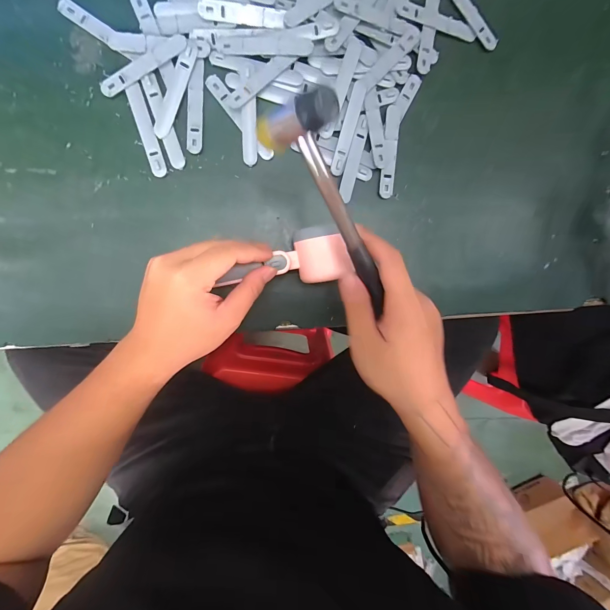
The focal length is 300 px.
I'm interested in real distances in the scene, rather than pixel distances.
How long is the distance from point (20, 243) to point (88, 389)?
7.26 inches

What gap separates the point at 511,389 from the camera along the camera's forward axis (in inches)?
27.12

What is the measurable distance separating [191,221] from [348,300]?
193 millimetres

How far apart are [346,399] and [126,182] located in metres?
0.394

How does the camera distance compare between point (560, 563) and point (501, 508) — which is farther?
point (560, 563)

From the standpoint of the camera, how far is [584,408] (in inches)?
20.68

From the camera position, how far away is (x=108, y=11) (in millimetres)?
292

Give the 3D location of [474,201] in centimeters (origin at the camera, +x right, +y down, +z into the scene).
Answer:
(19.9, -12.1, 35.4)

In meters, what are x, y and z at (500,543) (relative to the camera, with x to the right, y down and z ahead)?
(0.174, 0.212, 0.268)

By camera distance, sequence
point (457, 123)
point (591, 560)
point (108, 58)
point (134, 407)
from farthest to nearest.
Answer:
point (591, 560) > point (457, 123) > point (108, 58) > point (134, 407)

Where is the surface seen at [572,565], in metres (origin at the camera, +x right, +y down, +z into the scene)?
(0.986, 0.957, 1.109)

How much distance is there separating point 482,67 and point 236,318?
1.256 feet

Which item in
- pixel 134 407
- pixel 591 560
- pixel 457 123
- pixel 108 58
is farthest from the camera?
pixel 591 560

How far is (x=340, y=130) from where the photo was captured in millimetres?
320

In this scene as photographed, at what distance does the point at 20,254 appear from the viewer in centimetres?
31.5

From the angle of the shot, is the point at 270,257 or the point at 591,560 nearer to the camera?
the point at 270,257

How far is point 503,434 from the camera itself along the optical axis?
3.950 feet

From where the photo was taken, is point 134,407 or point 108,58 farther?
point 108,58

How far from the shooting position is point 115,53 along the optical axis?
298 mm

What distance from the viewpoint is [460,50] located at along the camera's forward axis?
1.071ft

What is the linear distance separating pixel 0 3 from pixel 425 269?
504 millimetres

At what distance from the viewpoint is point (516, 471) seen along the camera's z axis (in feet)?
3.953

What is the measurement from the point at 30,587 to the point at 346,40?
58.1 centimetres
